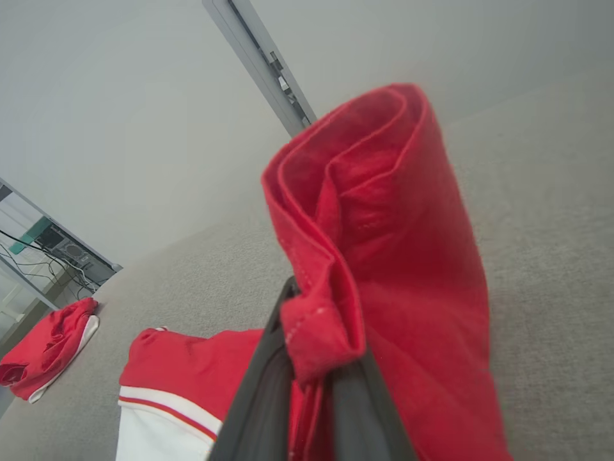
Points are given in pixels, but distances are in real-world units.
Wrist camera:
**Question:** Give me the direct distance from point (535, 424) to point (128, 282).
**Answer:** About 22.6 inches

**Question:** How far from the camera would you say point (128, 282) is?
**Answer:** About 21.0 inches

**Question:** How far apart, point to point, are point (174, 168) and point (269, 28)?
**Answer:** About 16.2 inches

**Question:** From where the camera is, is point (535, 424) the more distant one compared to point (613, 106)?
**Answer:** No

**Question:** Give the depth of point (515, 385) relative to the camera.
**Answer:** About 5.2 inches

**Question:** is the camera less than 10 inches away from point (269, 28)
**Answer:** No

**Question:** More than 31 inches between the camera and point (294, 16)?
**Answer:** No

